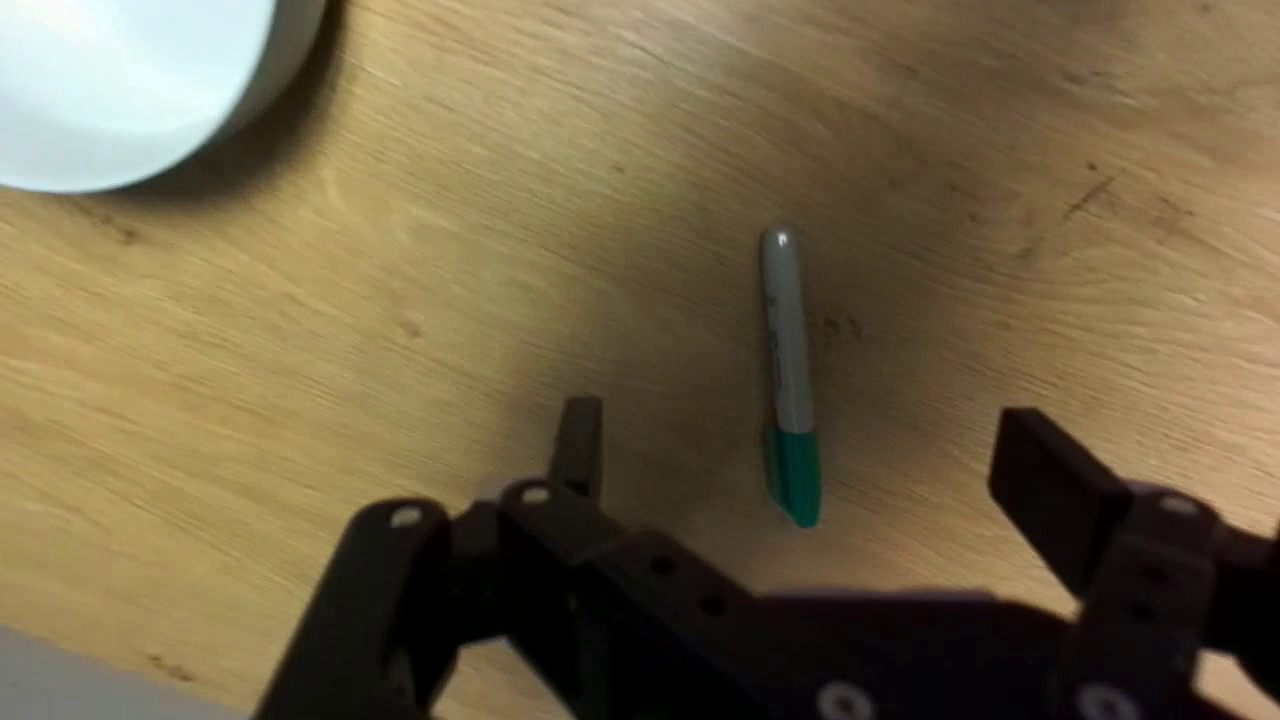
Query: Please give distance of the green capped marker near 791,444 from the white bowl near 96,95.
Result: I get 30 centimetres.
